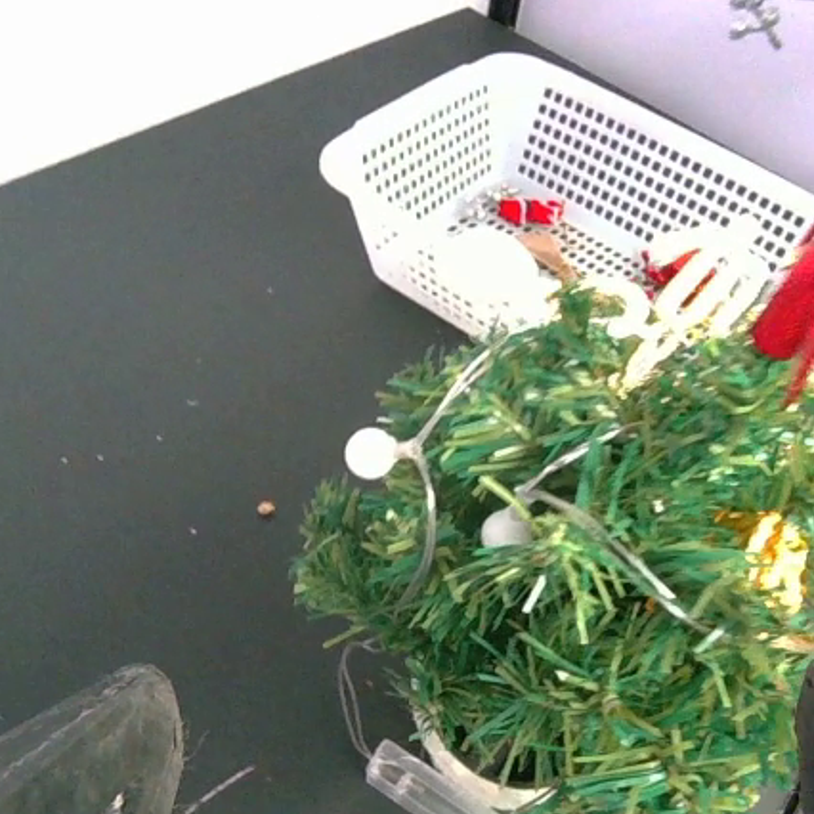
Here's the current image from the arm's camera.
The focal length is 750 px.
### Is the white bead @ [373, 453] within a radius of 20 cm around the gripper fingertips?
yes

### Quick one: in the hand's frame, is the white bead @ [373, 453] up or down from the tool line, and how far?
down by 2.8 cm

